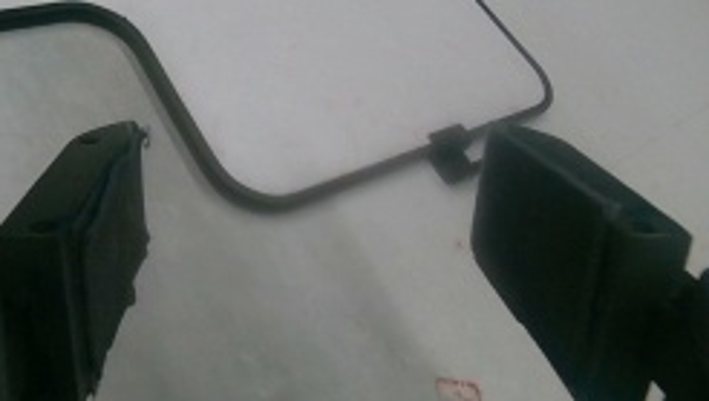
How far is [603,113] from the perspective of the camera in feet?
0.923

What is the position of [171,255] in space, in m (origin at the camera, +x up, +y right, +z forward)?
(-0.014, -0.046, 0.154)

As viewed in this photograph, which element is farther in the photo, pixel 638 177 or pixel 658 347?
pixel 638 177

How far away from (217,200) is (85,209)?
96 mm

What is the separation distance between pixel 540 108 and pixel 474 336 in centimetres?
10.7

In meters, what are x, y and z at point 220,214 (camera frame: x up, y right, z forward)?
(-0.004, -0.036, 0.167)

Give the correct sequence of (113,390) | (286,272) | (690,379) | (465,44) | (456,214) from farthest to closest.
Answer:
(465,44)
(456,214)
(286,272)
(113,390)
(690,379)

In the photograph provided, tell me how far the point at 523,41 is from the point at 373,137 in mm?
116

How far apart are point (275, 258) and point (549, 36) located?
19.1cm

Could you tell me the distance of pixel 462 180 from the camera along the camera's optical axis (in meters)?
0.217

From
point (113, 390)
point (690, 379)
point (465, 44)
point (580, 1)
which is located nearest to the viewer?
point (690, 379)

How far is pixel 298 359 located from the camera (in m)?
0.157

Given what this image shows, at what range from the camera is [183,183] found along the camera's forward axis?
0.166m

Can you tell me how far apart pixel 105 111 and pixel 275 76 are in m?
0.056

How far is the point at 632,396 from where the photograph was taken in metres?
0.087

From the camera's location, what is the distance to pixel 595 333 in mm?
84

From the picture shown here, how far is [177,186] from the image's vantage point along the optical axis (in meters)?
0.164

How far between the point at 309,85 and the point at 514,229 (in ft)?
0.385

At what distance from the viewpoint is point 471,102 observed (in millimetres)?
236

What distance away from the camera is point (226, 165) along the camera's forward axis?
0.171 meters

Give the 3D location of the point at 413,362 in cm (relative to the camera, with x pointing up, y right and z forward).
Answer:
(-4.2, 1.5, 17.3)

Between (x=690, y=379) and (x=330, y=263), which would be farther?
(x=330, y=263)

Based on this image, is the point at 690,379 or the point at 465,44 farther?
the point at 465,44
